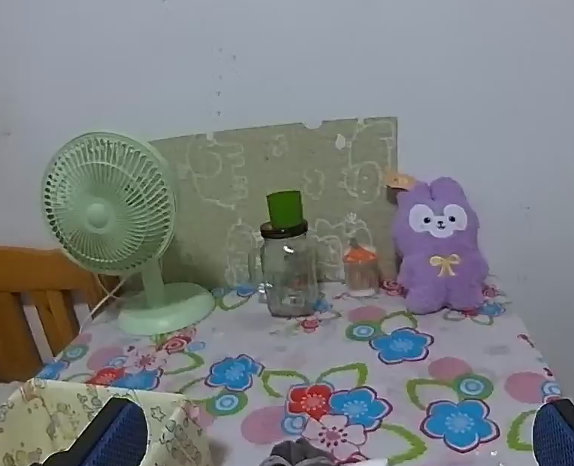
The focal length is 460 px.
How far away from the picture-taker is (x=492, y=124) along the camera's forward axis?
70.8 cm

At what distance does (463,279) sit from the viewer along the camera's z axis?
642 mm

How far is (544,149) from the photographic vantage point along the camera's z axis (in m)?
0.701

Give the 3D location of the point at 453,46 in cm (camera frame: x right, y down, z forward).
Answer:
(26.4, -31.3, 68.4)

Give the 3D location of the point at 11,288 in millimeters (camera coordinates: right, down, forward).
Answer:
(-639, 114, 927)

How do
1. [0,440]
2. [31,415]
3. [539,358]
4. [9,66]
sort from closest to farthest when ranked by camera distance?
[0,440], [31,415], [539,358], [9,66]

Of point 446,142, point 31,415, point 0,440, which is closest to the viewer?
point 0,440

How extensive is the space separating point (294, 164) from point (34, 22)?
2.068 ft

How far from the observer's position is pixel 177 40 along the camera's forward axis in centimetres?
75.7

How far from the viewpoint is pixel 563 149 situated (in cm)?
69.4

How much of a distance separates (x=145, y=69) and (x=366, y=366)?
62.9 centimetres

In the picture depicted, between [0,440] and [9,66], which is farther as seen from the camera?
[9,66]

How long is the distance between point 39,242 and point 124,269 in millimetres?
394

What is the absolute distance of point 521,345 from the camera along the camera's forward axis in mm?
535

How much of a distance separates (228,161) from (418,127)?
0.331 m

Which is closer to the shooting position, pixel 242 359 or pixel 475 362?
pixel 475 362

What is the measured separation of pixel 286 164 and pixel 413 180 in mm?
217

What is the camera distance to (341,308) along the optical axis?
717 mm

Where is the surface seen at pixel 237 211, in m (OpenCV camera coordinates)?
(-0.090, -0.039, 0.830)

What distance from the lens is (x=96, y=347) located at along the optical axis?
2.232 feet

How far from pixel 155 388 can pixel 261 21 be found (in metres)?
0.593

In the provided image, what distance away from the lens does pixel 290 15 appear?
0.715 meters

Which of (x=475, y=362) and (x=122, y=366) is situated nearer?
(x=475, y=362)
